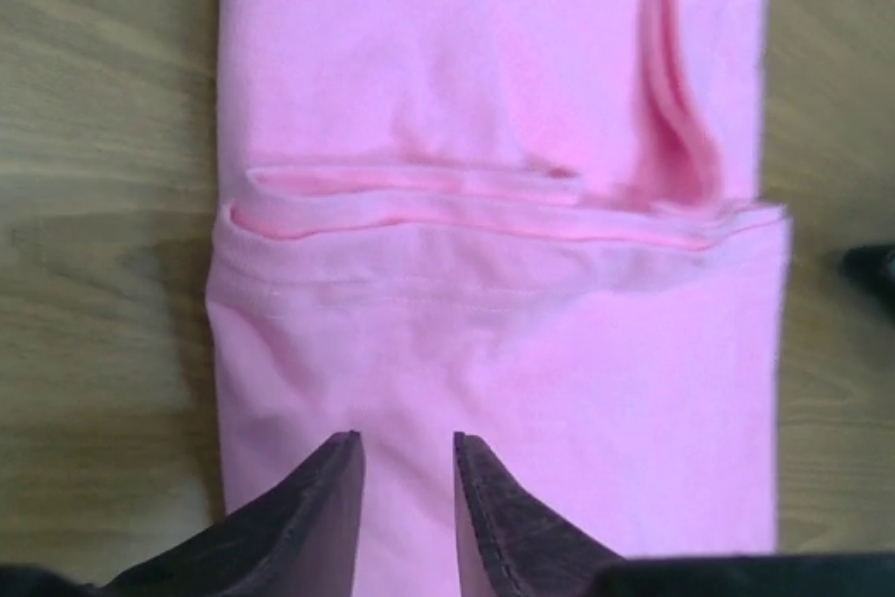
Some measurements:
Question: The pink cloth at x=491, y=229 closer than 10 centimeters to the fingertips? Write 1 for yes and 0 for no.
Answer: 1

